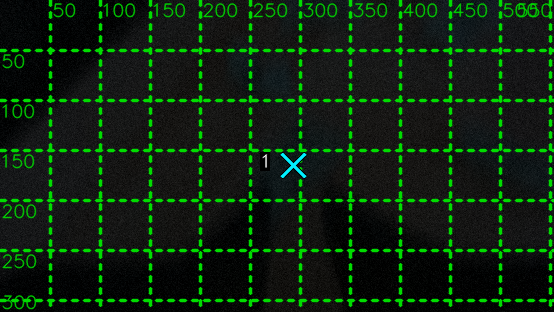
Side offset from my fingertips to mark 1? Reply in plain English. It comes to 0.2 centimeters left.
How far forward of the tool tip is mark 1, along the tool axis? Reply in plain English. About 3.1 centimeters, forward only.
